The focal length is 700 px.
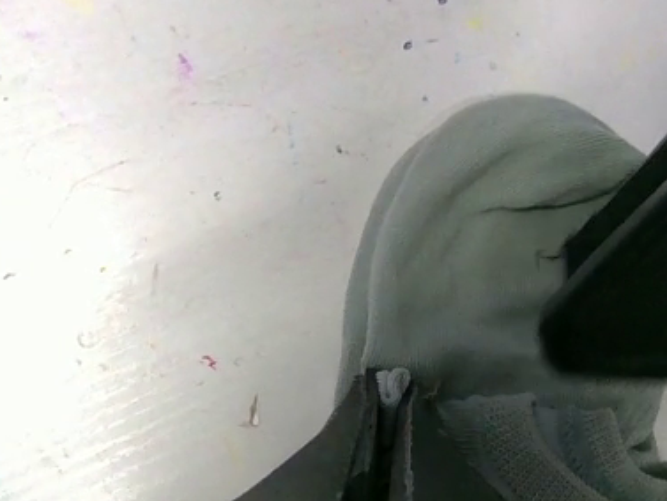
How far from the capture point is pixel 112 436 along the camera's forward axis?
0.15 metres

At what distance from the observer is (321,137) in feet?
0.54

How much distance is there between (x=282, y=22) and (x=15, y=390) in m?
0.10

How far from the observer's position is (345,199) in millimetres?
164

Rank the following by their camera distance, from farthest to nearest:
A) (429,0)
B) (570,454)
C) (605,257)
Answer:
(429,0) > (570,454) > (605,257)

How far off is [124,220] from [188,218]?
0.043 feet

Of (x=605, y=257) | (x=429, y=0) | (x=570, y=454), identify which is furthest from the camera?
(x=429, y=0)

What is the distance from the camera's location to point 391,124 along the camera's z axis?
0.552 ft

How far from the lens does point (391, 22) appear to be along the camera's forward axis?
17.2cm

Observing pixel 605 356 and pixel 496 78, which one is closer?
pixel 605 356

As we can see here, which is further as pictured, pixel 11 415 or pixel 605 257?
pixel 11 415

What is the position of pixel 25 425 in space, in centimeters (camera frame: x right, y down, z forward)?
(-6.3, 3.6, 14.8)

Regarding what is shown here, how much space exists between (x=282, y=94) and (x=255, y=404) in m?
0.07

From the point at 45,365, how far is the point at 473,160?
102 mm

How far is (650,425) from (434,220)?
0.07 m

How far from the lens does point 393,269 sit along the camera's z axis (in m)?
0.15

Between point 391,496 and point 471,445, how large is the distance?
0.219ft

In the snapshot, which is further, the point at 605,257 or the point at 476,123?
the point at 476,123

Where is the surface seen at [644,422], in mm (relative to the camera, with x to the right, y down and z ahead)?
(72, 40, 151)

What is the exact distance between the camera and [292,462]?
9.5 cm

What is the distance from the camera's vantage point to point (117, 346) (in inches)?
6.03

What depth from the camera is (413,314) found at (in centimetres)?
15.1

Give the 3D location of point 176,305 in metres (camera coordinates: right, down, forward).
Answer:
(-0.034, 0.012, 0.156)
